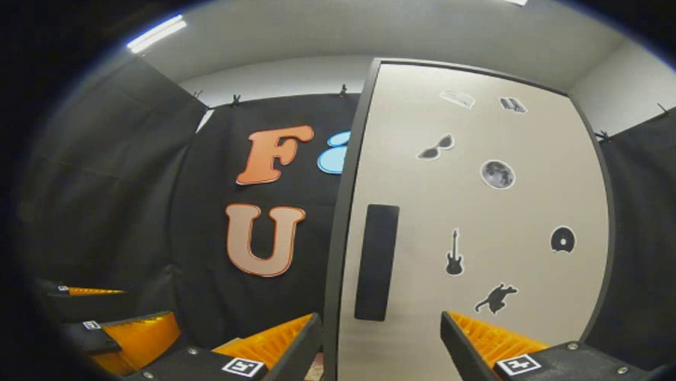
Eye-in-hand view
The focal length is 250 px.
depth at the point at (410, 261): 0.255 m.
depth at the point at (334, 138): 0.950 m.
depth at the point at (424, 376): 0.205 m.
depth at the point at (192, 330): 0.713 m.
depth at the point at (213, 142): 0.990 m.
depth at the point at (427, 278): 0.244 m.
